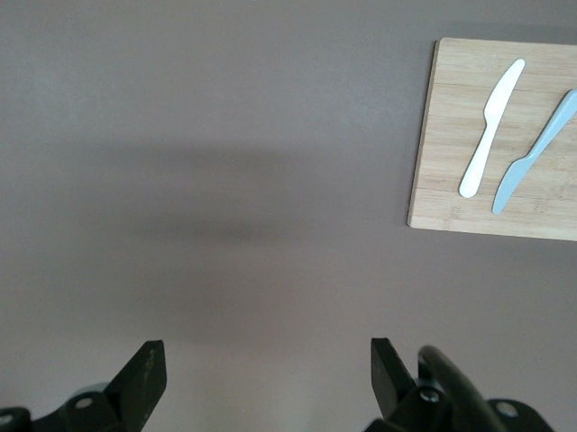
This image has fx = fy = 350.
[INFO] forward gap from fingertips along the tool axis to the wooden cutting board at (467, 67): 27.6 cm
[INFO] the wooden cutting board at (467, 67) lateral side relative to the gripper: right
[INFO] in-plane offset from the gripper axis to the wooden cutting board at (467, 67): 22.6 cm right / 21.0 cm up
